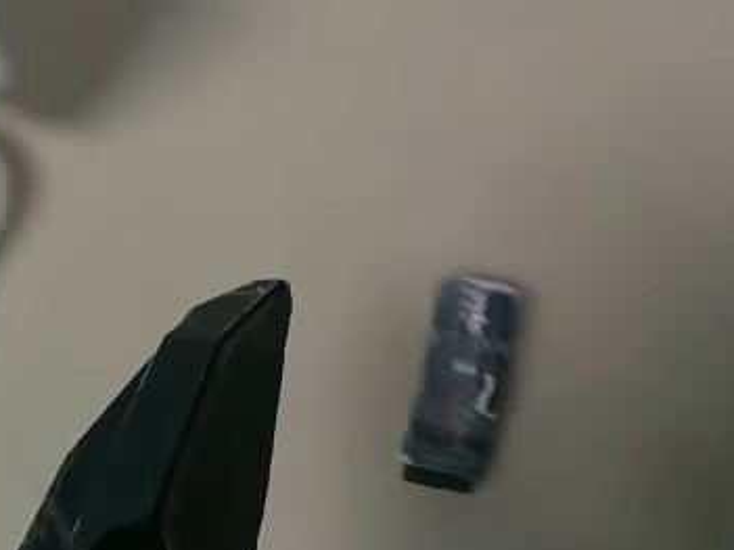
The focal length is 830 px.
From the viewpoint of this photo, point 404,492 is 7 in away.
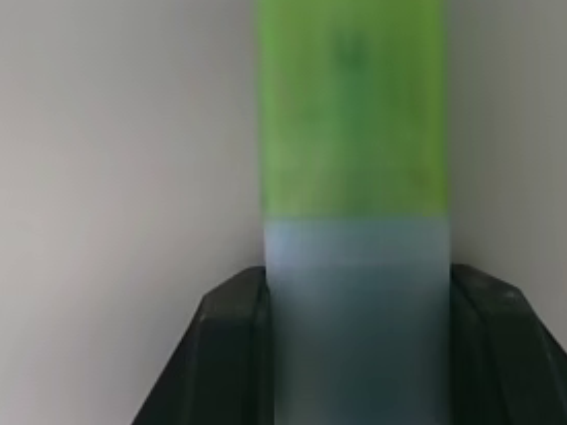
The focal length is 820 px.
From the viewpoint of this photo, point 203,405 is 3 in away.
